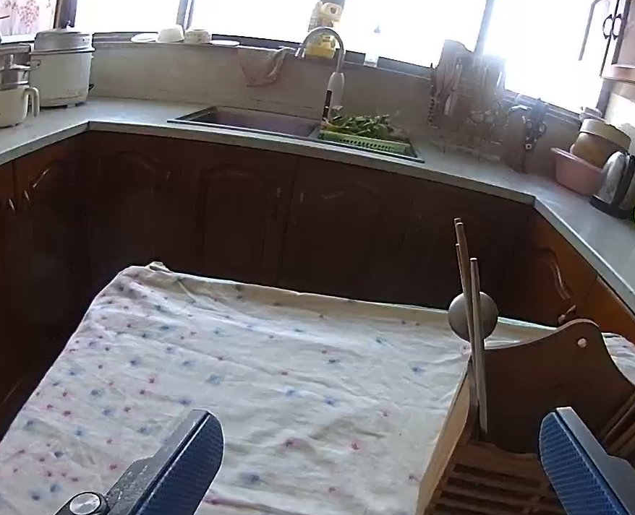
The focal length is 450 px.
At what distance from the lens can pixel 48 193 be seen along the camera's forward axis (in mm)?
1154

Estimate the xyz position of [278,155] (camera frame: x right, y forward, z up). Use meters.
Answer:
(-0.117, 1.267, 0.294)

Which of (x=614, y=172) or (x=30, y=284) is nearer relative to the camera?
(x=30, y=284)

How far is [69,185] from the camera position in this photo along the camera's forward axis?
1254mm

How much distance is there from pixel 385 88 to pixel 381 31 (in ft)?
0.971

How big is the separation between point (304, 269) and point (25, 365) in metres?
0.947

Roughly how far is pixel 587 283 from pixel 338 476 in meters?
0.782

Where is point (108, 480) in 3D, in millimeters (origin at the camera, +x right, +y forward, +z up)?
(-173, 297, -171)

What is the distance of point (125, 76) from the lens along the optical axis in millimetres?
1743

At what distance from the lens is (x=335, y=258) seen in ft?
4.530

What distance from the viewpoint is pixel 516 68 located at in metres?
1.724

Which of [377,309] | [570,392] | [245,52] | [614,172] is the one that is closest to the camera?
[570,392]

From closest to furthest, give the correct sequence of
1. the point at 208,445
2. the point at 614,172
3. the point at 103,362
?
the point at 208,445, the point at 103,362, the point at 614,172

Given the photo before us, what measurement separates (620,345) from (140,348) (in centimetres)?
67.2

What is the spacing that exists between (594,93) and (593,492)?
2190mm

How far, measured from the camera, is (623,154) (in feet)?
3.939

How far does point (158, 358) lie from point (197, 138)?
3.150ft

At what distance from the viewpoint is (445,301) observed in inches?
55.05

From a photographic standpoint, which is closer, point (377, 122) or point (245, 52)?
point (377, 122)

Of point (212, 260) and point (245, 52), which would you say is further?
point (245, 52)

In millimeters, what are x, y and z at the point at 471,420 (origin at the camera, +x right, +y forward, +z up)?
(89, 238, -96)

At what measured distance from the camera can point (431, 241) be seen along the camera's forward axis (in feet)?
4.340

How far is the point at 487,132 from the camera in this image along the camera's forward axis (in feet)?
4.991
